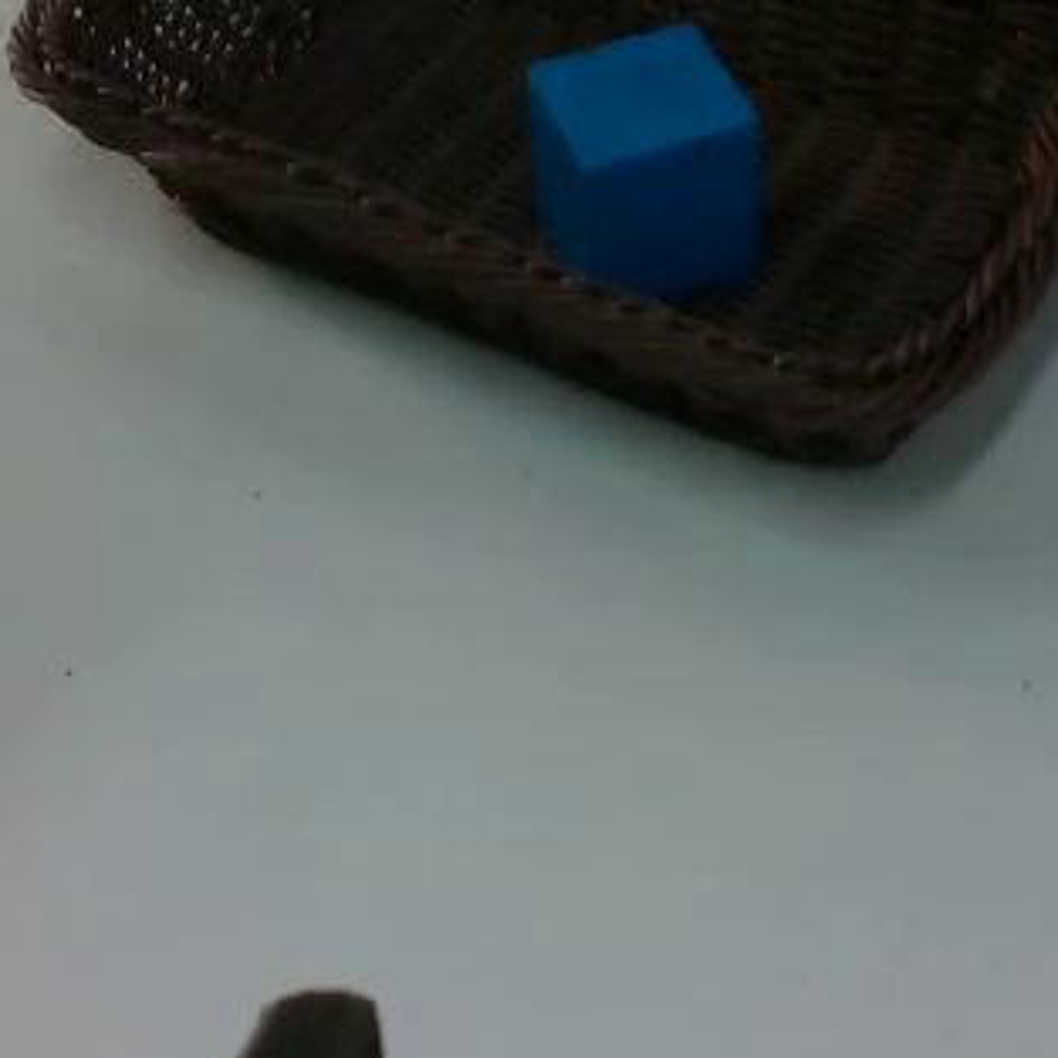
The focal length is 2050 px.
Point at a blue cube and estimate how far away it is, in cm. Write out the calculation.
Location: (647, 133)
Opposite edges: (539, 196), (762, 140)
Apparent size = √((762 − 539)² + (196 − 140)²) = 230 px
Actual size ≈ 6.3 cm
Distance = focal length × actual size / apparent size = 2050 × 6.3 / 230 = 56.2 cm
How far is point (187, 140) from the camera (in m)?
0.54
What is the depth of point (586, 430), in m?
0.55
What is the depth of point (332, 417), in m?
0.56
